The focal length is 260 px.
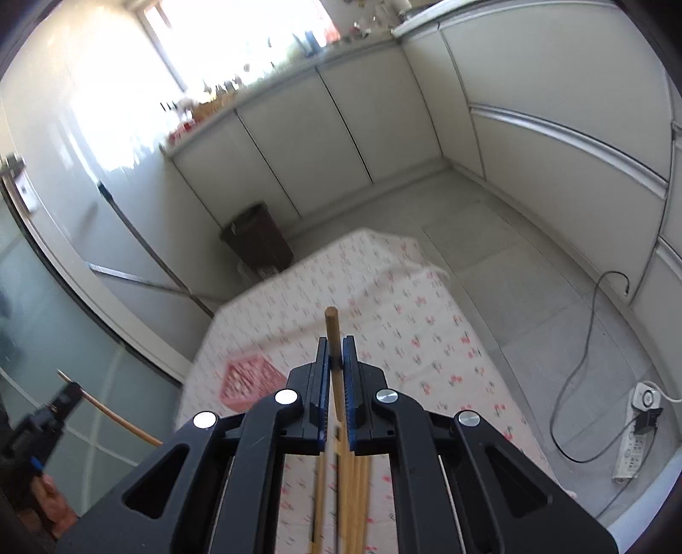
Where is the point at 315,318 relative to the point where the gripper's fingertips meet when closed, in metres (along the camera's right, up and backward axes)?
(-0.042, -0.034, -0.366)

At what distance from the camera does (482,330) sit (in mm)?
591

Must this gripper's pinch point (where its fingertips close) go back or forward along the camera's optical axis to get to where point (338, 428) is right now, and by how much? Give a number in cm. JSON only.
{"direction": "forward", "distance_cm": 16.0}

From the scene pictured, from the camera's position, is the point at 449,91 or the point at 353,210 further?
the point at 353,210

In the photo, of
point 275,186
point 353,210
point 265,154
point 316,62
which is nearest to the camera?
point 316,62

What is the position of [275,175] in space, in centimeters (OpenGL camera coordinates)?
(-28.9, 50.2, -115.2)

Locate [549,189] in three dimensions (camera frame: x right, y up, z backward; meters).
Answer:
(0.582, 0.253, -0.510)

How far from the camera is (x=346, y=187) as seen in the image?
1.24 metres

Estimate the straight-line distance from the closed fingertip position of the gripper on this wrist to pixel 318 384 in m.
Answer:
0.04

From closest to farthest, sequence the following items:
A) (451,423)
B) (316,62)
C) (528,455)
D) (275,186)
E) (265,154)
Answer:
(451,423)
(528,455)
(316,62)
(265,154)
(275,186)

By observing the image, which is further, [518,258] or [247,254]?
[247,254]

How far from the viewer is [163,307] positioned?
732 millimetres

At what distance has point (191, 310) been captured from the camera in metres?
0.86

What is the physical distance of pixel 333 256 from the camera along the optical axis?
2.025 ft

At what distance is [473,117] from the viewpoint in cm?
69.0

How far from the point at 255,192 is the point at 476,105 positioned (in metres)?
1.03

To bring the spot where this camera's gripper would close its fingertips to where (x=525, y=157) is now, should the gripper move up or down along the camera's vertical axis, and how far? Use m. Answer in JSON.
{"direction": "up", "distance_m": 0.394}

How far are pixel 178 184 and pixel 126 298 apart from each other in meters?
0.68

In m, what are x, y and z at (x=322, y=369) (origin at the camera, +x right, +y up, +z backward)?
(-0.005, -0.033, -0.096)

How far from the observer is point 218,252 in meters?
1.18

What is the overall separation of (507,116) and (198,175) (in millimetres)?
1293

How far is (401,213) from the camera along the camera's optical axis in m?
1.12

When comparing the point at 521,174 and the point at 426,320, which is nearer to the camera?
the point at 426,320

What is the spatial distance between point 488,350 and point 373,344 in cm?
34.8

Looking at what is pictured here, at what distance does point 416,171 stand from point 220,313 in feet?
3.66

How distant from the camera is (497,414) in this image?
0.801 ft

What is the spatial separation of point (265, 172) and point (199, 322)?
2.423ft
